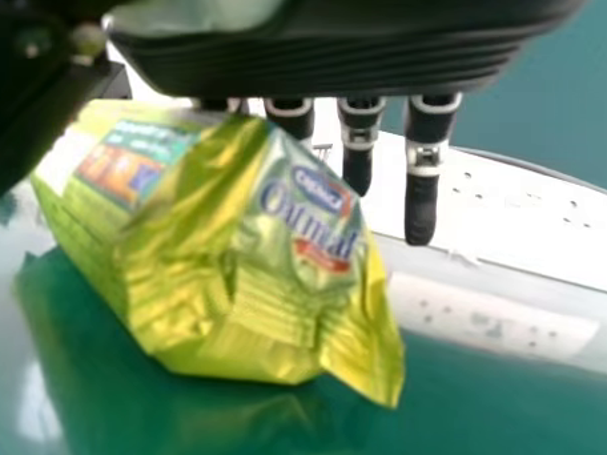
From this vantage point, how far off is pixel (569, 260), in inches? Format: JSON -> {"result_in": 16.0}
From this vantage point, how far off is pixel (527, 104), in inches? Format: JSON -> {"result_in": 19.2}
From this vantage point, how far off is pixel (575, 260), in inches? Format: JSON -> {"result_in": 16.0}
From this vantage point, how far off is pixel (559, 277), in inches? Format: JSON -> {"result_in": 15.8}
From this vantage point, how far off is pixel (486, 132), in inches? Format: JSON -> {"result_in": 19.7}
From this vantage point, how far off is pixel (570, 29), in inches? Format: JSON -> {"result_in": 18.5}
